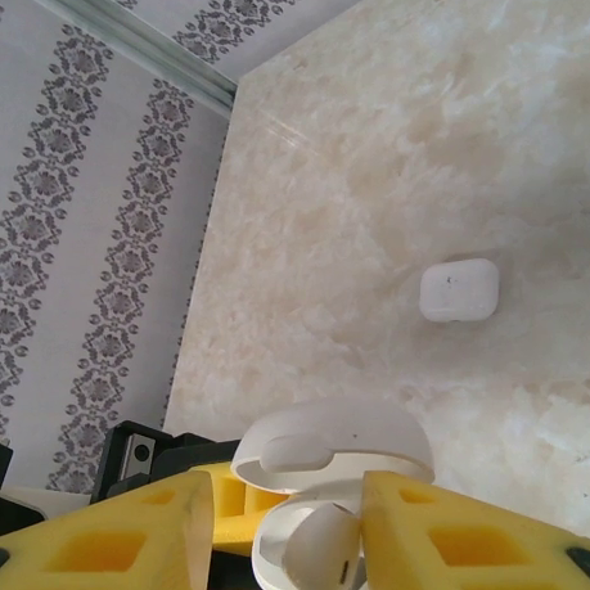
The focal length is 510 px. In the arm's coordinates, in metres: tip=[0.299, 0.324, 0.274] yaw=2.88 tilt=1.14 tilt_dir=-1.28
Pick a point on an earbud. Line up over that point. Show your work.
Earbud: pixel (320, 557)
Spot straight below the gripper: (333, 498)
Gap right in the picture ≈ 0.000 m
Gap up in the picture ≈ -0.010 m
Picture right, in the arm's axes = (cos(yaw), sin(yaw)) = (cos(2.88), sin(2.88)) = (-0.966, 0.259)
Picture up, in the arm's axes = (-sin(yaw), cos(yaw)) = (-0.259, -0.966)
Move = gap right × picture right + gap up × picture up = 0.000 × (-0.966, 0.259) + (-0.010) × (-0.259, -0.966) = (0.003, 0.010) m
Goal = tip + move = (0.299, 0.324) + (0.003, 0.010) = (0.302, 0.334) m
Distance to move = √(0.003² + 0.010²) = 0.010 m
Lined up before moving (within 0.02 m)? 0.010 < 0.02, so yes
